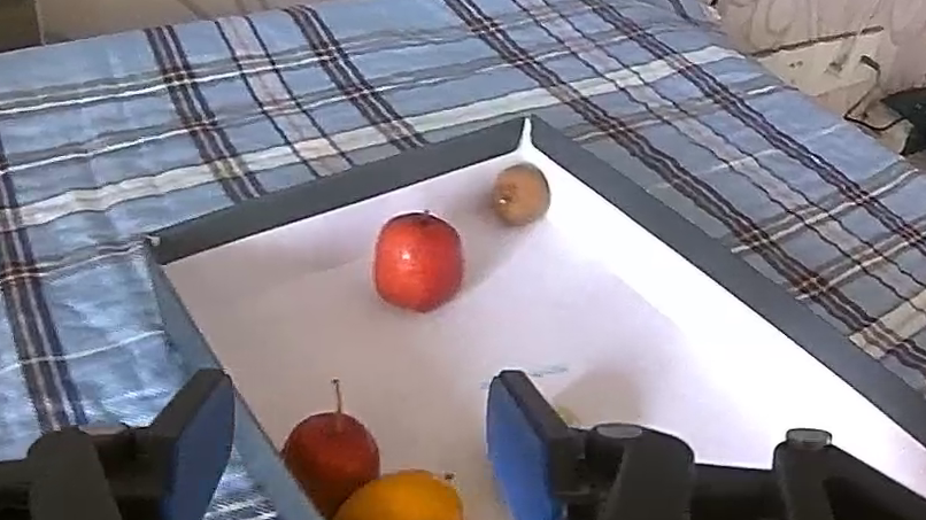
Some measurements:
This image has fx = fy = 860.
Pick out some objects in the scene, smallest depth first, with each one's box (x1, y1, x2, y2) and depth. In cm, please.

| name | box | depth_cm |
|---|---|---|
| red apple | [281, 381, 380, 519] | 22.9 |
| red apple | [373, 212, 464, 312] | 30.1 |
| brown longan fruit | [492, 163, 550, 226] | 35.0 |

